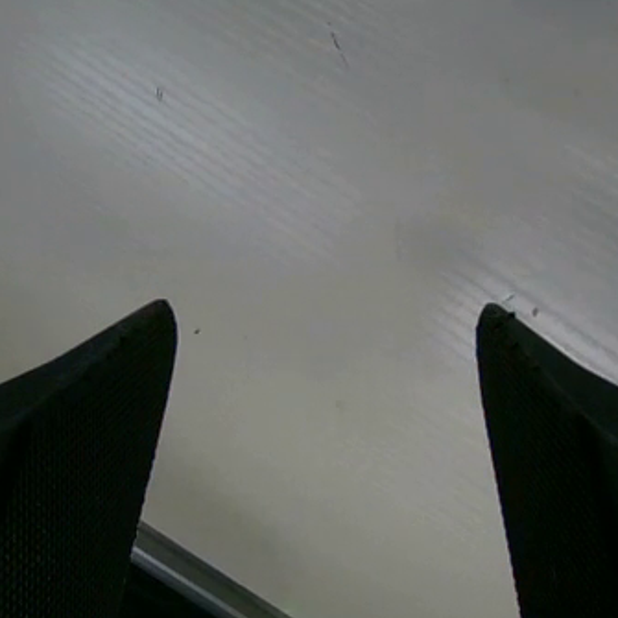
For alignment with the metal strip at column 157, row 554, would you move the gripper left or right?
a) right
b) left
b
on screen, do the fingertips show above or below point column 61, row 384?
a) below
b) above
b
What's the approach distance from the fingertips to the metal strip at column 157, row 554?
20 millimeters.
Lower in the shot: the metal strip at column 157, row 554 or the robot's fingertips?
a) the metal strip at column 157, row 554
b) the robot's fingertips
a
